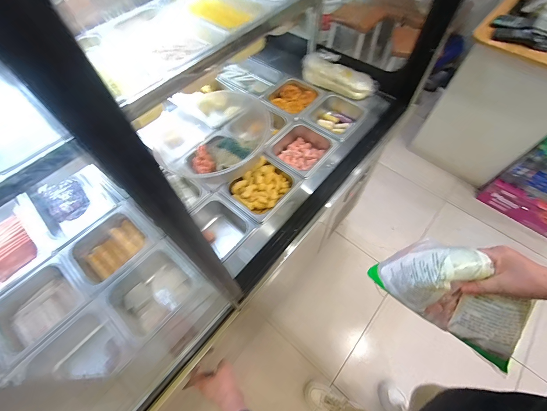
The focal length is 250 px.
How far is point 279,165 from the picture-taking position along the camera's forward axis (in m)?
0.71

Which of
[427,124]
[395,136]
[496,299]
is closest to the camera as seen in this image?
[496,299]

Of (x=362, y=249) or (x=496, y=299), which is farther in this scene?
(x=362, y=249)

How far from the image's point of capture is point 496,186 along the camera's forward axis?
4.503ft

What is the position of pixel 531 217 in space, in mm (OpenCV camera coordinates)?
(1380, 64, 1354)

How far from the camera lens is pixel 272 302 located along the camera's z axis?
4.141ft

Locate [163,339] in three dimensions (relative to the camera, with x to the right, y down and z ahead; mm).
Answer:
(-237, 289, 547)

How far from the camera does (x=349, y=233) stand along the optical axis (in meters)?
1.41

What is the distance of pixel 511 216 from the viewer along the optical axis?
143.1 centimetres

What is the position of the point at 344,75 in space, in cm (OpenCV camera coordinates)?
(23.4, -42.7, 83.5)

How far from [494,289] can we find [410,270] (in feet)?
0.35

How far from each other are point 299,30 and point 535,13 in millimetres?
1006

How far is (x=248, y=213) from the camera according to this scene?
63.3 cm

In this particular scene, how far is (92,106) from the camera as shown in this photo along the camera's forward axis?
110 millimetres

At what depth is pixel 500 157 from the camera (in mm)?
1422

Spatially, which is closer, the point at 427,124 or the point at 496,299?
the point at 496,299

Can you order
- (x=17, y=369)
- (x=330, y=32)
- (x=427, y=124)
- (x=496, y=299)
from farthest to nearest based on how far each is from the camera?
(x=330, y=32), (x=427, y=124), (x=17, y=369), (x=496, y=299)

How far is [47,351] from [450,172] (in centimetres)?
201.2

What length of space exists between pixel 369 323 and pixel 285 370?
1.483 feet

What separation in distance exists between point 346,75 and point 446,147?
1071mm

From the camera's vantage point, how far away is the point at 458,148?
1507 millimetres

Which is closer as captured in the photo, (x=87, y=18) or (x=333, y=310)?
(x=87, y=18)

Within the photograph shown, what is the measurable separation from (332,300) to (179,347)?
0.94 meters
